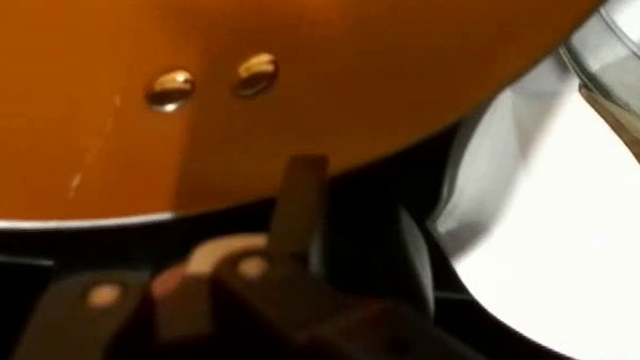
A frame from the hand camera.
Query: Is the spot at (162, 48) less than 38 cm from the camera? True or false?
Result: True
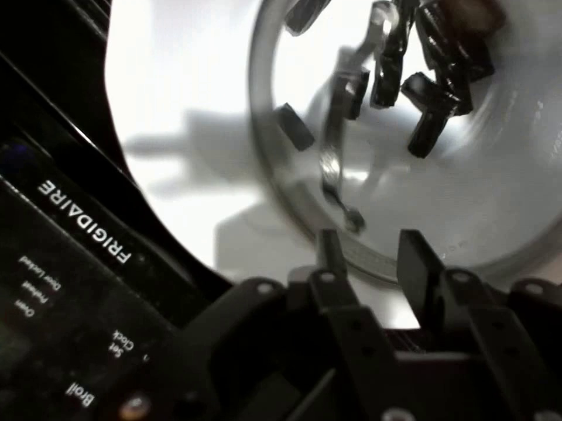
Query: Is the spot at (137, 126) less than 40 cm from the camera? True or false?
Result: True
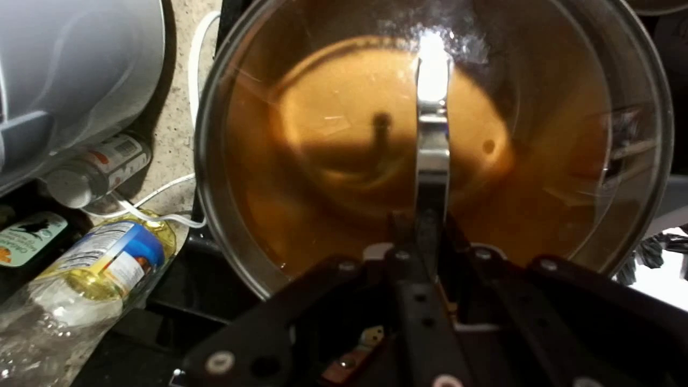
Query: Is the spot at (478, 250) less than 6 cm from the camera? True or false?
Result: False
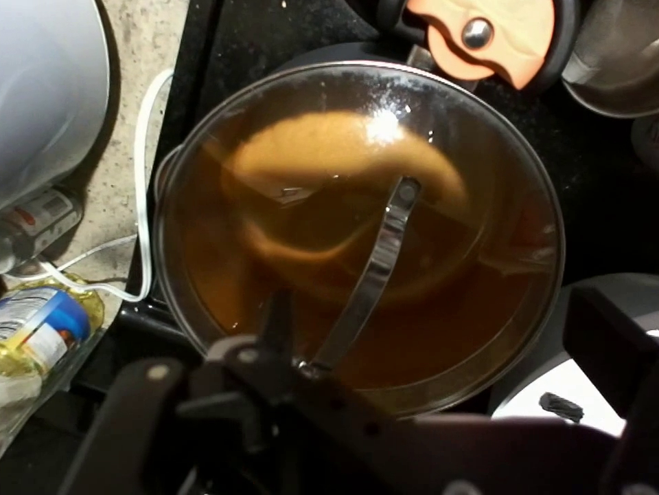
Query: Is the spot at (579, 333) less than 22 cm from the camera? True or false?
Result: True
